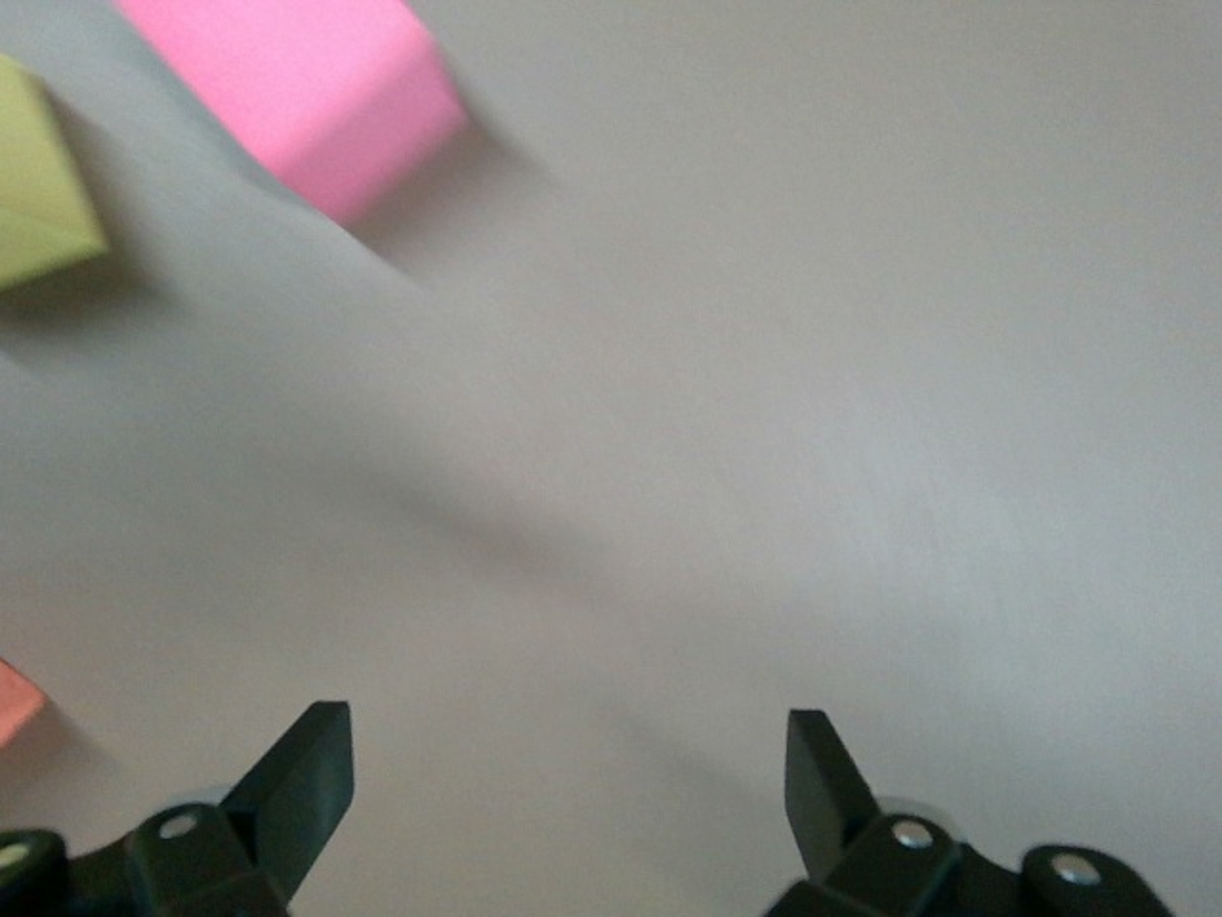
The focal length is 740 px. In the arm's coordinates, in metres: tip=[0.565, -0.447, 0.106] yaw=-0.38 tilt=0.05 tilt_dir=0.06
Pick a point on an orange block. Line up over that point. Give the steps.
Orange block: at (23, 688)
Going straight down, the gripper lands at: (577, 613)
Error right in the image ≈ -0.203 m
Error up in the image ≈ -0.021 m
Image right, in the arm's axes = (cos(yaw), sin(yaw)) = (cos(-0.38), sin(-0.38)) = (0.929, -0.371)
Image up, in the arm's axes = (-sin(yaw), cos(yaw)) = (0.371, 0.929)
Move = error right × image right + error up × image up = -0.203 × (0.929, -0.371) + (-0.021) × (0.371, 0.929) = (-0.196, 0.056) m
Target = tip + move = (0.565, -0.447) + (-0.196, 0.056) = (0.369, -0.391) m
Length of the move = √((-0.196)² + 0.056²) = 0.204 m
Already lined up (within 0.02 m)? 0.204 ≥ 0.02, so no
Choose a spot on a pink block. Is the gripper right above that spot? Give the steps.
Pink block: at (333, 90)
Going straight down, the gripper lands at: (577, 613)
Error right in the image ≈ -0.060 m
Error up in the image ≈ 0.162 m
Image right, in the arm's axes = (cos(yaw), sin(yaw)) = (cos(-0.38), sin(-0.38)) = (0.929, -0.371)
Image up, in the arm's axes = (-sin(yaw), cos(yaw)) = (0.371, 0.929)
Move = error right × image right + error up × image up = -0.060 × (0.929, -0.371) + 0.162 × (0.371, 0.929) = (0.004, 0.173) m
Target = tip + move = (0.565, -0.447) + (0.004, 0.173) = (0.569, -0.274) m
Length of the move = √(0.004² + 0.173²) = 0.173 m
Lined up (within 0.02 m)? 0.173 ≥ 0.02, so no
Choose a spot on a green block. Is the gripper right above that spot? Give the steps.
Green block: at (48, 220)
Going straight down, the gripper lands at: (577, 613)
Error right in the image ≈ -0.162 m
Error up in the image ≈ 0.139 m
Image right, in the arm's axes = (cos(yaw), sin(yaw)) = (cos(-0.38), sin(-0.38)) = (0.929, -0.371)
Image up, in the arm's axes = (-sin(yaw), cos(yaw)) = (0.371, 0.929)
Move = error right × image right + error up × image up = -0.162 × (0.929, -0.371) + 0.139 × (0.371, 0.929) = (-0.099, 0.189) m
Target = tip + move = (0.565, -0.447) + (-0.099, 0.189) = (0.466, -0.258) m
Length of the move = √((-0.099)² + 0.189²) = 0.213 m
Lined up (within 0.02 m)? 0.213 ≥ 0.02, so no
